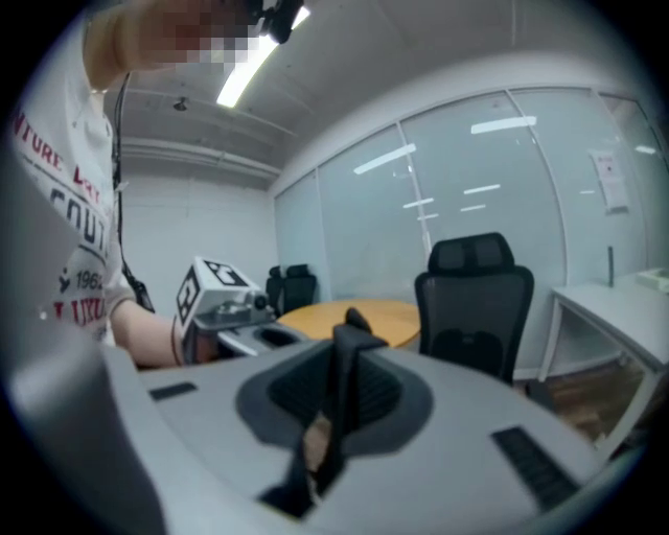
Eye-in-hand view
The depth of the chair at pixel (476, 298) is 0.5m.
Measured from the camera, point (274, 207) is 2.5m away.
Depth comparison of point (257, 297) and point (348, 264): the farther is point (348, 264).
The segment joining point (395, 285) and the chair at pixel (476, 298) has a length of 0.8m.
